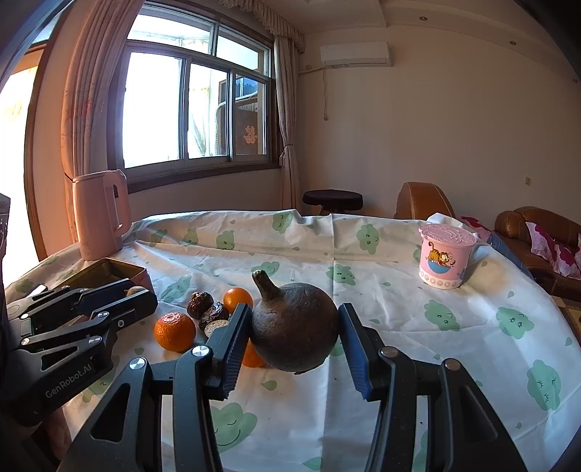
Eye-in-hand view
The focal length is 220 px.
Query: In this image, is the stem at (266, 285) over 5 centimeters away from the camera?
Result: yep
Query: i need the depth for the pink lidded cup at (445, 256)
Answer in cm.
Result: 27.7
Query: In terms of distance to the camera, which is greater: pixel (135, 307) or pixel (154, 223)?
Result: pixel (154, 223)
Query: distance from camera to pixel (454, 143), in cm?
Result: 166.5
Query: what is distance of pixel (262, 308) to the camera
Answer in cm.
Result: 10.3
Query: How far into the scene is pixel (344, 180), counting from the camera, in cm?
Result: 239.7
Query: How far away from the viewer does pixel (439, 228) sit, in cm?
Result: 31.9
